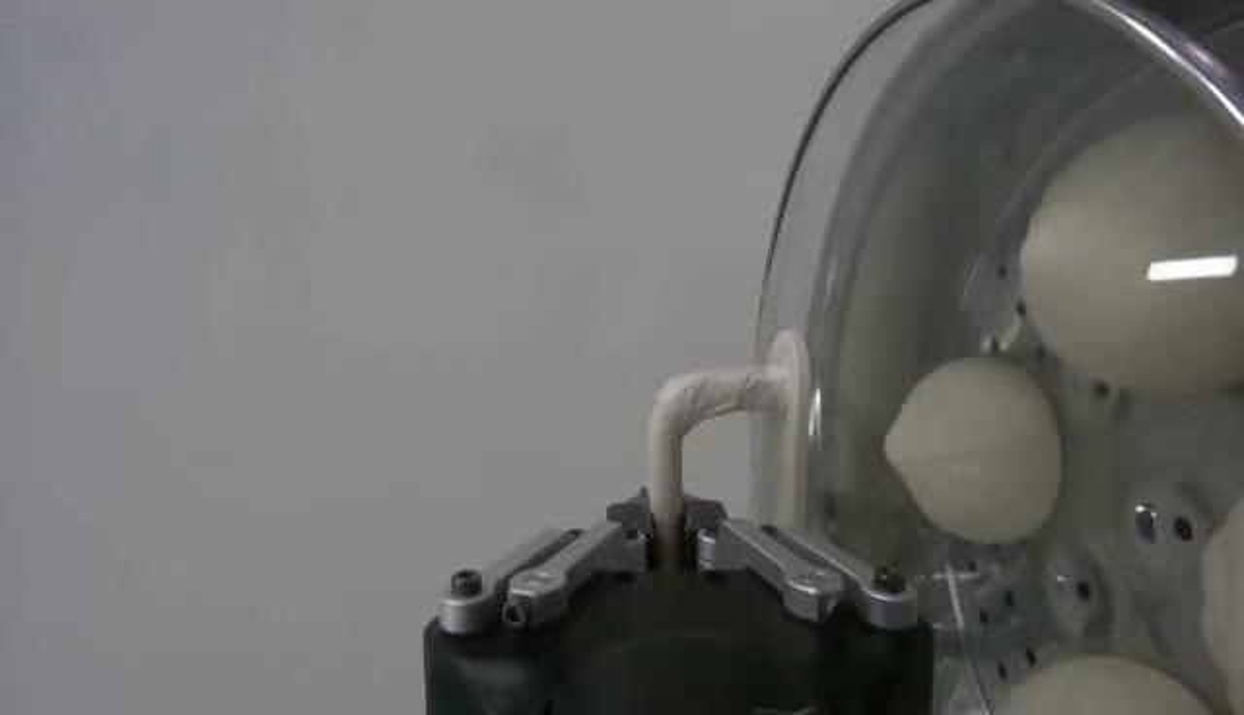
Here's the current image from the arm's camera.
How wide is the baozi, for grasping purposes?
=> 64 mm.
Guess how far the baozi is from the lens.
=> 253 mm.
